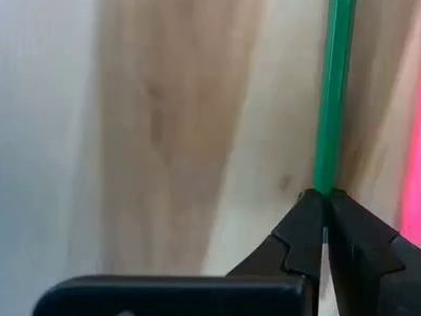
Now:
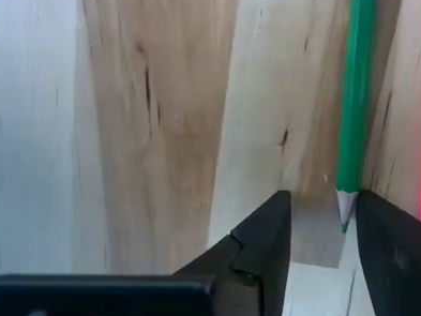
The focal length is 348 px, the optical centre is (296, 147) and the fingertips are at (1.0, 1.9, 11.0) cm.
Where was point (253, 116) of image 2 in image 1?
[257, 160]
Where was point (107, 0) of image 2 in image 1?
[124, 46]
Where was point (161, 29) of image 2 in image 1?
[176, 76]
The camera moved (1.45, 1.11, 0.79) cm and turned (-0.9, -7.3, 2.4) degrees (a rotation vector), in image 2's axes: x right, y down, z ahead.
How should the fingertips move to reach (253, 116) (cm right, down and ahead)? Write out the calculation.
Same point in image 1: (257, 160)
Lens distortion: small
Without the rotation = (257, 160) rotated by (0.9, 7.3, -2.4) degrees = (302, 155)
Shift in x = 302 - 253 = 49 px
Pixels from centre = 302 - 296 = 6 px
Depth = (focal length * move right - pixels from centre * move ahead) / shift = (348 * 1.45 - 6 * 0.79) / 49 = (504.6 - 4.74) / 49 = 499.86 / 49 = 10.2 cm
Right of the camera = (x - centre x) * depth / focal length = (253 - 296) * 10.2 / 348 = -1.3 cm
Down from the camera = (y - centre y) * depth / focal length = (116 - 147) * 10.2 / 348 = -0.9 cm
From the fingertips = (right, down, depth) - fingertips = (-1.3, -0.9, 10.2) - (1.0, 1.9, 11.0) = (-2.3, -2.8, -0.8) cm
Is that point where the fingertips would close? no
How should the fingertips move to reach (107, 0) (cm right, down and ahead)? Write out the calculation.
Same point in image 1: (124, 46)
Lens distortion: small
Without the rotation = (124, 46) rotated by (0.9, 7.3, -2.4) degrees = (172, 52)
Shift in x = 172 - 107 = 65 px
Pixels from centre = 172 - 296 = -124 px
Depth = (focal length * move right - pixels from centre * move ahead) / shift = (348 * 1.45 - (-124) * 0.79) / 65 = (504.6 - (-97.96)) / 65 = 602.56 / 65 = 9.3 cm
Right of the camera = (x - centre x) * depth / focal length = (107 - 296) * 9.3 / 348 = -5.1 cm
Down from the camera = (y - centre y) * depth / focal length = (0 - 147) * 9.3 / 348 = -3.9 cm
From the fingertips = (right, down, depth) - fingertips = (-5.1, -3.9, 9.3) - (1.0, 1.9, 11.0) = (-6.1, -5.8, -1.7) cm
Is that point where the fingertips would close? no
